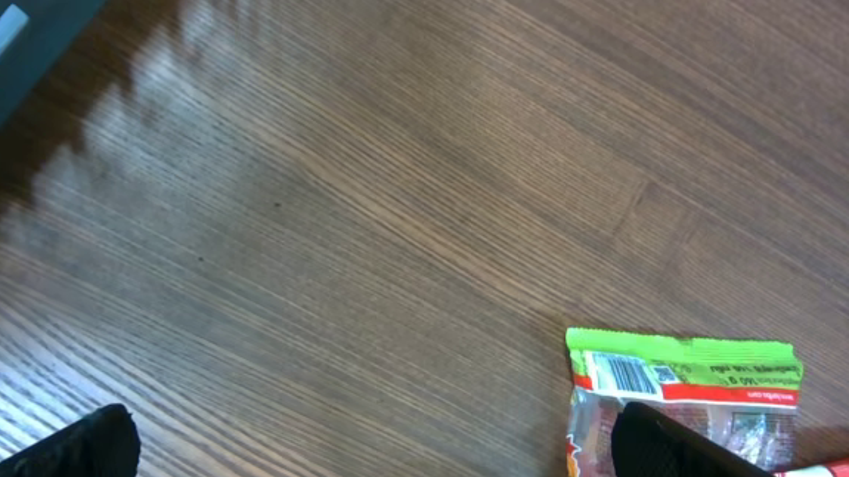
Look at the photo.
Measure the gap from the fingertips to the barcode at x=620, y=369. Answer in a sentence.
The gap between the jaw tips and the barcode at x=620, y=369 is about 20.7cm.
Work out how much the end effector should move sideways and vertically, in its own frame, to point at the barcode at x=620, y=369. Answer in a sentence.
In the tool frame, pointing the fingers straight at the barcode at x=620, y=369 calls for a shift of 13.0cm right and 9.2cm down.
